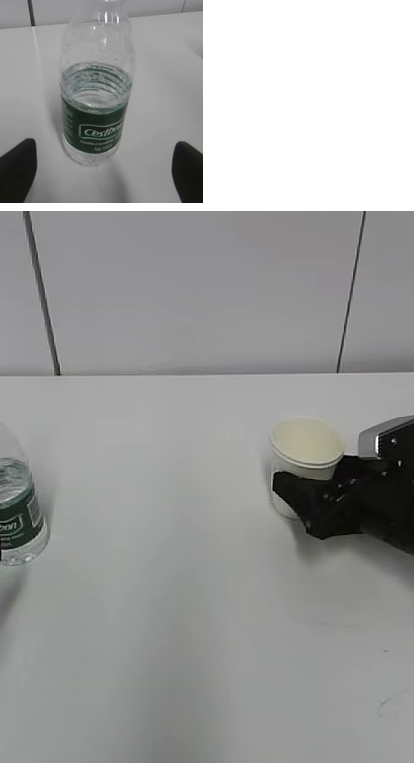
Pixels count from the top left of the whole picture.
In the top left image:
Q1. Which of the two, the bottle near 96,93 or the point at 7,179, is further from the camera?
A1. the bottle near 96,93

Q2. Depth reading at the point at 113,134?
A2. 17.7 cm

Q3. does the point at 46,60 exceed 47 cm in distance from the camera
A3. nope

